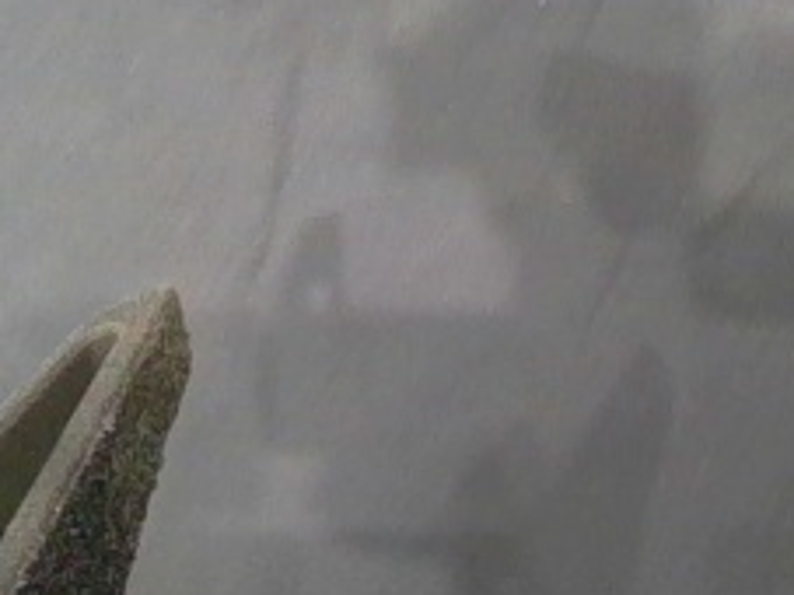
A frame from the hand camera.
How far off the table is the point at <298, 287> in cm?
It's 0.0 cm up.

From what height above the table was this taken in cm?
It's 22.0 cm up.

